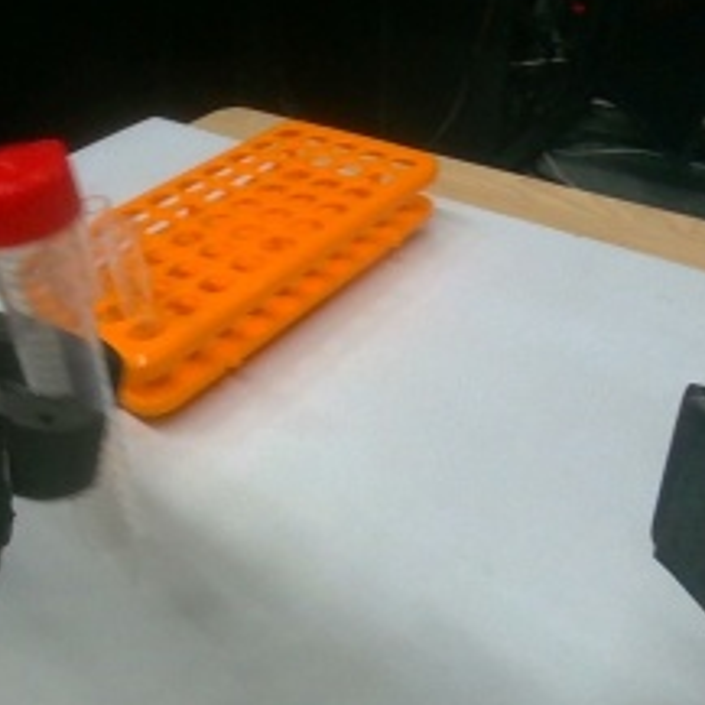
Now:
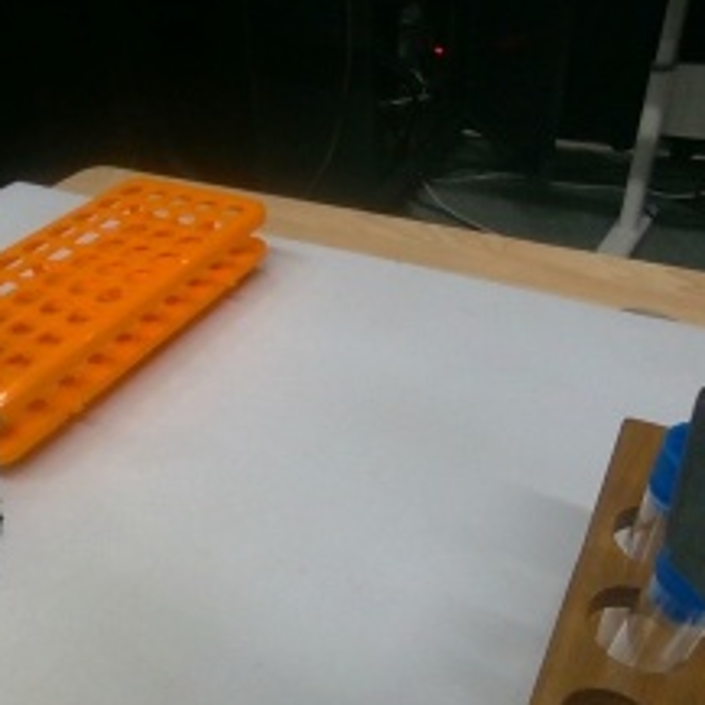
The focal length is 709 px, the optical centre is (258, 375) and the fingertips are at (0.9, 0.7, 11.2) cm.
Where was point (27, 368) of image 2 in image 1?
[188, 316]
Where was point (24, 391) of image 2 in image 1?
[184, 340]
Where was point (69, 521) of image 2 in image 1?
[222, 484]
